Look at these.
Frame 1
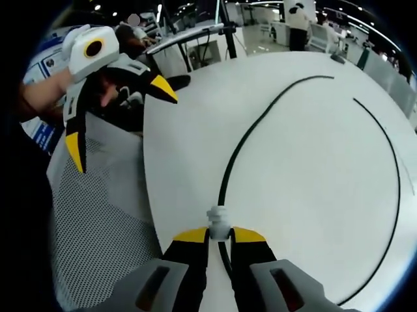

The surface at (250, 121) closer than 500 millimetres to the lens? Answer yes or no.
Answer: yes
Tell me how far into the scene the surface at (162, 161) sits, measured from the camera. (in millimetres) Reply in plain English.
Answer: About 226 millimetres.
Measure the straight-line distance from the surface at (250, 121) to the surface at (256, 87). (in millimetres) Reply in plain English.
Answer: They're about 122 millimetres apart.
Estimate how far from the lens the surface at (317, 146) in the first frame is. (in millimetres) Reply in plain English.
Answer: Estimated at 176 millimetres.
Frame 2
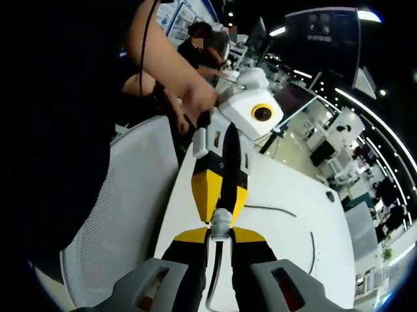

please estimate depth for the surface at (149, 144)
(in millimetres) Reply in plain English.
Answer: It's about 279 millimetres away.
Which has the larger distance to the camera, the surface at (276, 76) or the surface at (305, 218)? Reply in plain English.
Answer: Farther: the surface at (276, 76)
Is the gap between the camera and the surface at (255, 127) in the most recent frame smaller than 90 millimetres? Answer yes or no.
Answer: no
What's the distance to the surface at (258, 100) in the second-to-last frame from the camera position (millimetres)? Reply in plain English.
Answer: I'd say 252 millimetres.
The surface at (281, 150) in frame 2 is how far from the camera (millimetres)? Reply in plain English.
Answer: Depth: 2516 millimetres.
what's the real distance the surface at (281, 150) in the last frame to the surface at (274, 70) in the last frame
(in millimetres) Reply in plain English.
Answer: Approximately 3810 millimetres.
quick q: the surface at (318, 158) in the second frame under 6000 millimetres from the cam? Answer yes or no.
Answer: yes
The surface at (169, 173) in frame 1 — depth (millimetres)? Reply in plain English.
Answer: Its depth is about 210 millimetres.
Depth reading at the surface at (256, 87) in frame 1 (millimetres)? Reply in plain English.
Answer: I'd say 277 millimetres.
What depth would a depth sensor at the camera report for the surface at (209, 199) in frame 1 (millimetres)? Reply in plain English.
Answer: Estimated at 176 millimetres.
